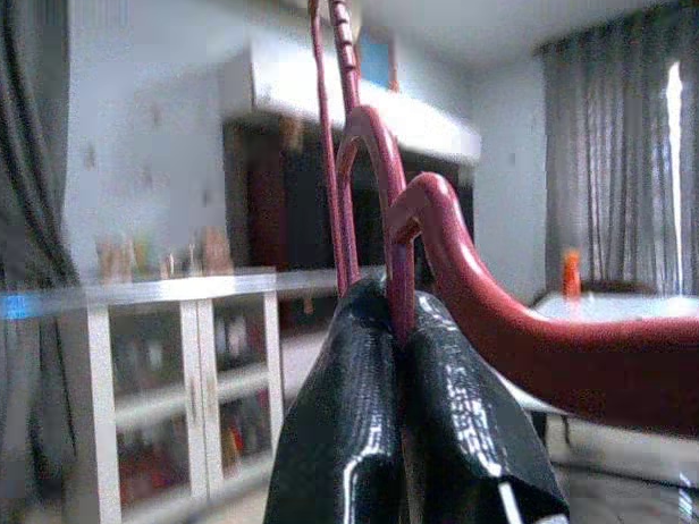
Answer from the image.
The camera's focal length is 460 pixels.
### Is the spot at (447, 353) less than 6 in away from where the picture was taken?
Yes.

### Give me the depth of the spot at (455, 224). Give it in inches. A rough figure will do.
3 in.

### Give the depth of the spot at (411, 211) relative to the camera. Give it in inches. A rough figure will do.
3 in.

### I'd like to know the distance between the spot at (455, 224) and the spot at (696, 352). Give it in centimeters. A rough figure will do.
4 cm.

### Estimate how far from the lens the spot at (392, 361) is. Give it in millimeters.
69 mm.

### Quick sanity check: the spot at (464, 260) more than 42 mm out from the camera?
Yes.

